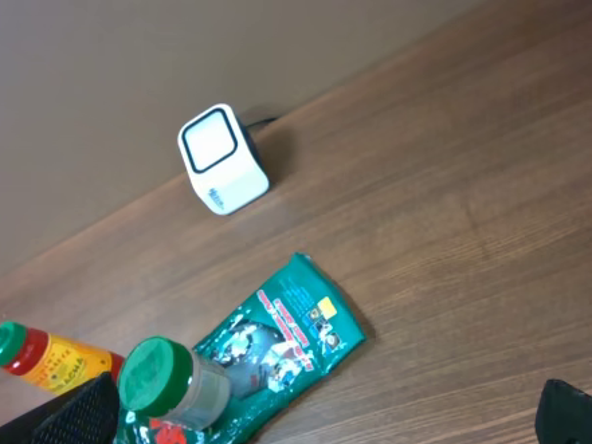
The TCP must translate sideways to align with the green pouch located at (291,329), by 36 mm to the left.
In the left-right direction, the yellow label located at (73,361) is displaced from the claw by 253 mm to the left.
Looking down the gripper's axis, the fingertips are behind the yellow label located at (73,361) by 266 mm.
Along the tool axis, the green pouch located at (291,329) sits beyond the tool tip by 275 mm.
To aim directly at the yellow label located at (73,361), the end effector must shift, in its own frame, down.
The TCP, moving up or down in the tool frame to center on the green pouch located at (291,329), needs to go 181 mm down.
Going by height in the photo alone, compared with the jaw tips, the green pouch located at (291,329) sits higher.
